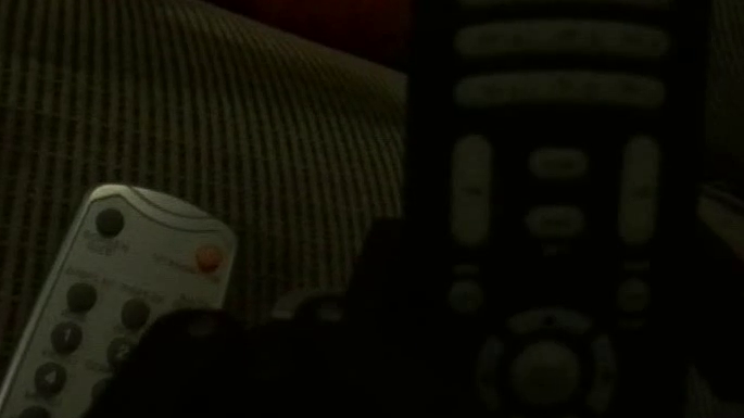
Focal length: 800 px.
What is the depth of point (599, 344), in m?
0.136
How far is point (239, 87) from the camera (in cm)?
29.3
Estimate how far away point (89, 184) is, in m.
0.239
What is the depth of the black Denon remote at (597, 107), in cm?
13.1
